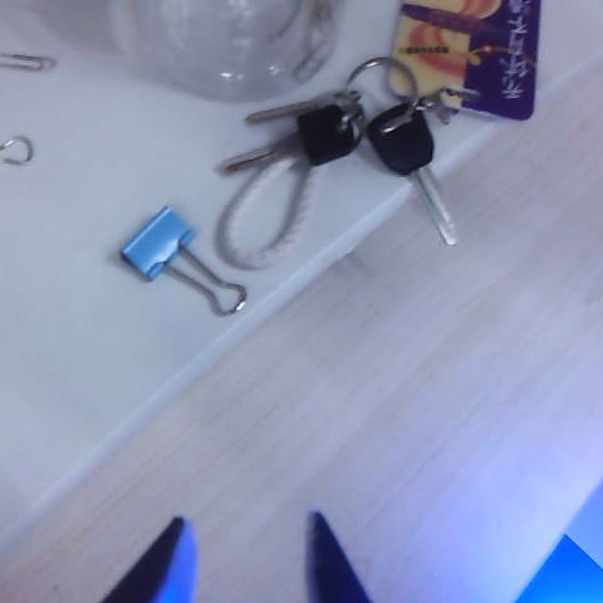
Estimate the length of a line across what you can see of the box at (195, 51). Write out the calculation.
True span ≈ 9.5 cm
Endpoints: (121, 51), (332, 51)
Span in pixels = 332 - 121 = 211 px
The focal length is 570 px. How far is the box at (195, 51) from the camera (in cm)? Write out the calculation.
Depth = focal length × true span / span in pixels = 570 × 9.5 / 211 = 25.7 cm
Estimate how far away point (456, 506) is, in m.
0.256
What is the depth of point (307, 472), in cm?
25.5
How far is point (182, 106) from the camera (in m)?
0.247
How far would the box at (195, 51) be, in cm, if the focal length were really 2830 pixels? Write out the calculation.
Depth = focal length × true span / span in pixels = 2830 × 9.5 / 211 = 127.4 cm
